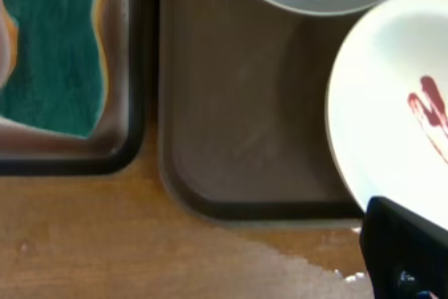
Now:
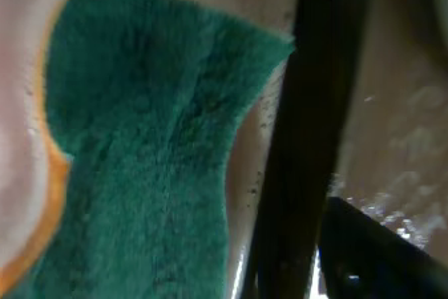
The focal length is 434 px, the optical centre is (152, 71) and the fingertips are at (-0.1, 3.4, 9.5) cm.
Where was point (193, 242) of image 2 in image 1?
[82, 59]
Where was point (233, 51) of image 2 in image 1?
out of view
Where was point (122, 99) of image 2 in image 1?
out of view
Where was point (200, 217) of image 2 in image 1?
[84, 45]
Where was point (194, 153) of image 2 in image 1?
[75, 11]
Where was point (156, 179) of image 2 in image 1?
[60, 29]
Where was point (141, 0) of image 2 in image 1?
out of view
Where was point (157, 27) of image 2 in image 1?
out of view
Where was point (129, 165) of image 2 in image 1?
[45, 19]
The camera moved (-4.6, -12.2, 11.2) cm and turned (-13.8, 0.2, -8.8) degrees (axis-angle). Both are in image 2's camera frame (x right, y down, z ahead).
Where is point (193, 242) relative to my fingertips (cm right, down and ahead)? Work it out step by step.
Same point in image 1: (82, 59)
Lens distortion: small
With the camera's turn undone = (82, 59) rotated by (13.8, -0.2, 8.8) degrees = (89, -59)
Disparity in y = -59 - 242 = -301 px
Pixels from centre = -59 - 71 = -130 px
Depth = (focal length × move down - pixels from centre × move ahead) / disparity = (434 × (-12.2) - (-130) × 11.2) / (-301) = (-5294.8 - (-1456)) / (-301) = -3838.8 / (-301) = 12.8 cm
Right of the camera = (x - centre x) × depth / focal length = (193 - 152) × 12.8 / 434 = 1.2 cm
Down from the camera = (y - centre y) × depth / focal length = (242 - 71) × 12.8 / 434 = 5.0 cm
From the fingertips = (right, down, depth) - fingertips = (1.2, 5.0, 12.8) - (-0.1, 3.4, 9.5) = (1.3, 1.6, 3.3) cm
If I closed now, would that point be between the fingertips? no
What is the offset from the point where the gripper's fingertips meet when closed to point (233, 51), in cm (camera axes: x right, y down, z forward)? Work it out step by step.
Same point in image 1: out of view, so can't triangulate
Depth ≈ 11.6 cm
Right of the camera = (x - centre x) × depth / focal length = (233 - 152) × 11.6 / 434 = 2.2 cm
Down from the camera = (y - centre y) × depth / focal length = (51 - 71) × 11.6 / 434 = -0.5 cm
From the fingertips = (right, down, depth) - fingertips = (2.2, -0.5, 11.6) - (-0.1, 3.4, 9.5) = (2.3, -3.9, 2.1) cm
If I closed now, would that point be between the fingertips? no
